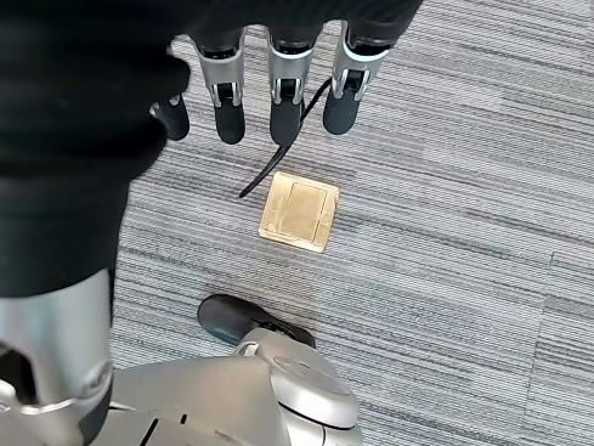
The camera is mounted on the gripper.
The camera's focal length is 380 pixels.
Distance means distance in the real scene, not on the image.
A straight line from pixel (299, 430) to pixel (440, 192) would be 46 cm long.
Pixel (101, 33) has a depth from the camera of 4 cm.
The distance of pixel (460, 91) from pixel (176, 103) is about 60 cm.
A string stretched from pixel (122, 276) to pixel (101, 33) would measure 58 cm.
